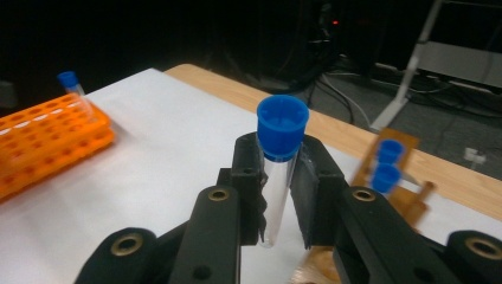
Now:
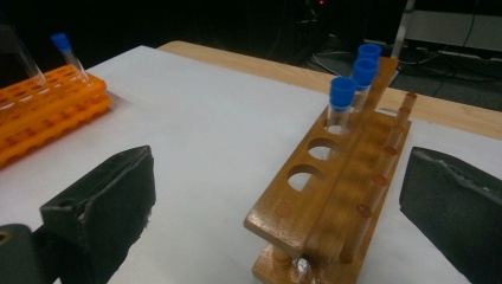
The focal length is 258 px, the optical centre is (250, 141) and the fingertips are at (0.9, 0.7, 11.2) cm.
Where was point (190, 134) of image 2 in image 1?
[192, 183]
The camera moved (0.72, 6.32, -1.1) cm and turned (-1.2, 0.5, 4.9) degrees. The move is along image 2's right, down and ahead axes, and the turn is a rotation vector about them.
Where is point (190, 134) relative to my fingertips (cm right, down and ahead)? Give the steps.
In image 1: (192, 183)
Lens distortion: small
Corrected for the turn = (192, 183) rotated by (1.2, -0.5, -4.9) degrees = (193, 182)
Parallax in y = 182 - 134 = 48 px
Pixels from centre = 182 - 141 = 41 px
Depth = (focal length * move down - pixels from centre * move ahead) / parallax = (258 * 6.32 - 41 * (-1.1)) / 48 = (1630.56 - (-45.1)) / 48 = 1675.66 / 48 = 34.9 cm
Right of the camera = (x - centre x) * depth / focal length = (190 - 250) * 34.9 / 258 = -8.1 cm
Down from the camera = (y - centre y) * depth / focal length = (134 - 141) * 34.9 / 258 = -0.9 cm
From the fingertips = (right, down, depth) - fingertips = (-8.1, -0.9, 34.9) - (0.9, 0.7, 11.2) = (-9.0, -1.6, 23.7) cm
Between the fingers? no
